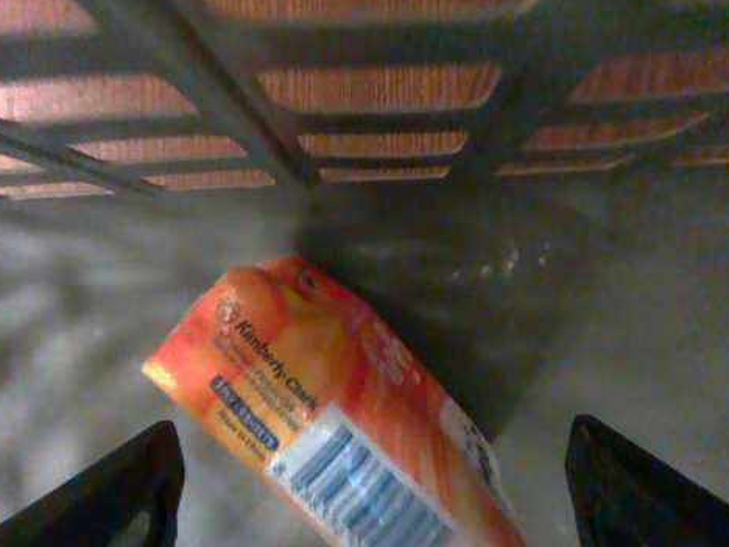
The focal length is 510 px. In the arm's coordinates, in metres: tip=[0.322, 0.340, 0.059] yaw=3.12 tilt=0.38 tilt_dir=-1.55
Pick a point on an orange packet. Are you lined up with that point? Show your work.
Orange packet: at (281, 362)
Where the gripper would land: (373, 446)
Error right in the image ~ -0.014 m
Error up in the image ~ 0.020 m
Image right, in the arm's axes = (cos(yaw), sin(yaw)) = (cos(3.12), sin(3.12)) = (-1.000, 0.022)
Image up, in the arm's axes = (-sin(yaw), cos(yaw)) = (-0.022, -1.000)
Move = error right * image right + error up * image up = -0.014 * (-1.000, 0.022) + 0.020 * (-0.022, -1.000) = (0.014, -0.020) m
New position = tip + move = (0.322, 0.340) + (0.014, -0.020) = (0.336, 0.320) m
Length of the move = sqrt(0.014**2 + (-0.020)**2) = 0.024 m
Lined up (within 0.02 m)? 0.024 >= 0.02, so no
